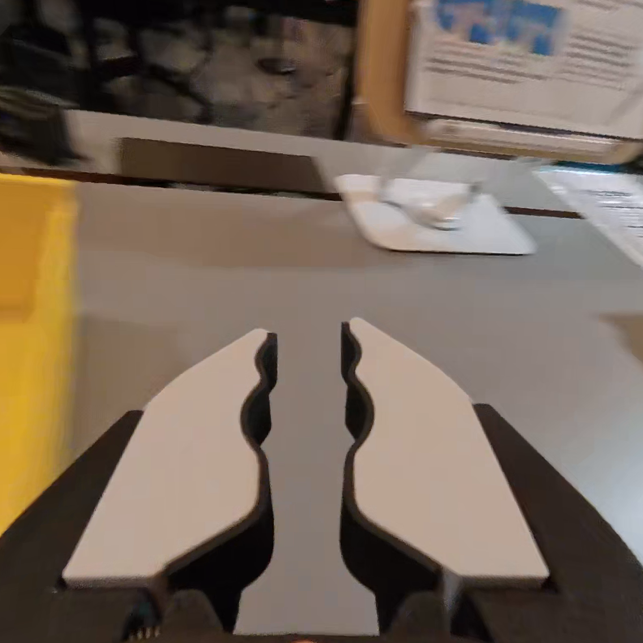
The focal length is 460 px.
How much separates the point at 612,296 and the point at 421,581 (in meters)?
0.596

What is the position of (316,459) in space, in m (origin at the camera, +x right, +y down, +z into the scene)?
(-0.003, 0.098, 0.306)

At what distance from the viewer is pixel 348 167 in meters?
0.659

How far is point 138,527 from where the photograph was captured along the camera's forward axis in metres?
0.067

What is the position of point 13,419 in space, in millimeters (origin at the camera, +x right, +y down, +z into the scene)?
(-193, 64, 278)

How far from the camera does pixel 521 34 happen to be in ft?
1.379

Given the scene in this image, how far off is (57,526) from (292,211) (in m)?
0.497

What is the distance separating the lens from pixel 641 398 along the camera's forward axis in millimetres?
428

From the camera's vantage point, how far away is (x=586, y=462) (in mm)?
354

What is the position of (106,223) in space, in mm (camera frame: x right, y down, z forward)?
(-208, -91, 449)

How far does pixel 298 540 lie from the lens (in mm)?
262

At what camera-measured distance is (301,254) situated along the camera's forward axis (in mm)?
481

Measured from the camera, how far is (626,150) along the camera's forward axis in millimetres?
509

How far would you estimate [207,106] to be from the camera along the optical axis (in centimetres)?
248.6
